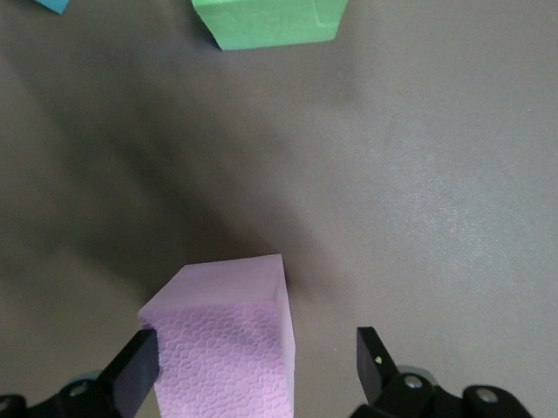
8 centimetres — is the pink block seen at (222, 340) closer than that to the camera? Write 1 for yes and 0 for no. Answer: 0
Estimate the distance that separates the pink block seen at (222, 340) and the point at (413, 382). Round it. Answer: Somewhere around 7 centimetres.
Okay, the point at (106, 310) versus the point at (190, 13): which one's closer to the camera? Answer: Closer: the point at (190, 13)
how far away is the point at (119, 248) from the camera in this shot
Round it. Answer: Approximately 20 centimetres.
